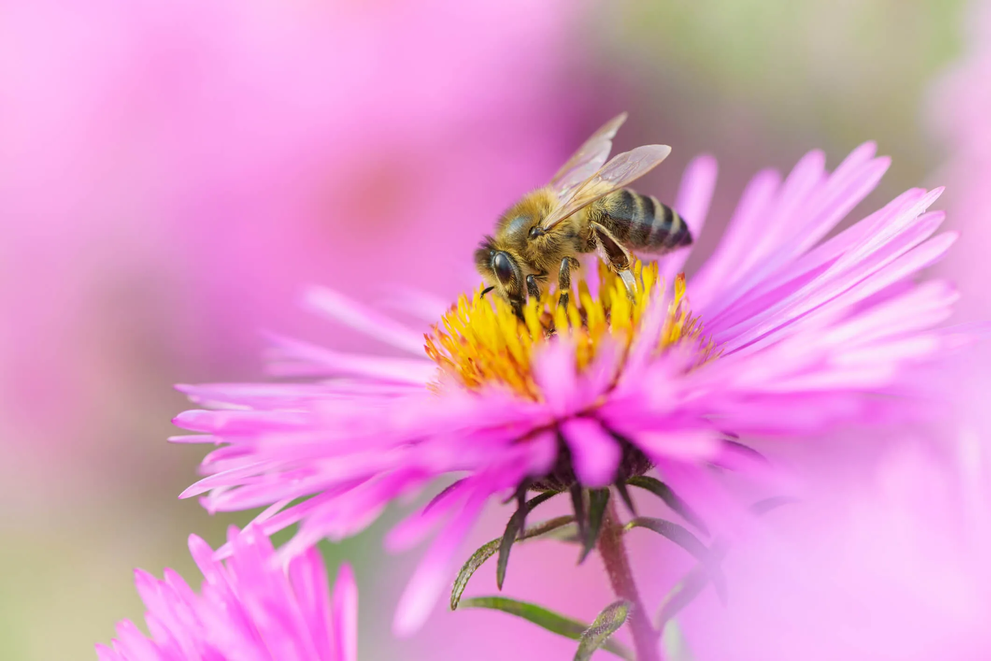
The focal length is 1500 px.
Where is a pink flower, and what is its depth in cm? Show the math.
Pixel: (598, 376)
Edge pixels: (187, 494), (954, 239)
Apparent size = √((954 - 187)² + (494 - 239)²) = 808 px
True size ≈ 4.0 cm
Depth = focal length × true size / apparent size = 1500 × 4.0 / 808 = 7.4 cm
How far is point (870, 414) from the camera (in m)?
0.066
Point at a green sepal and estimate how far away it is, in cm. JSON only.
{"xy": [494, 548], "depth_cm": 7.3}
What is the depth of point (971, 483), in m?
0.073
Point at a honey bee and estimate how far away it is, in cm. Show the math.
Pixel: (580, 222)
Edge pixels: (485, 277), (669, 153)
Apparent size = √((669 - 485)² + (277 - 153)²) = 222 px
True size ≈ 1.4 cm
Depth = focal length × true size / apparent size = 1500 × 1.4 / 222 = 9.5 cm
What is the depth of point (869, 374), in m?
0.066
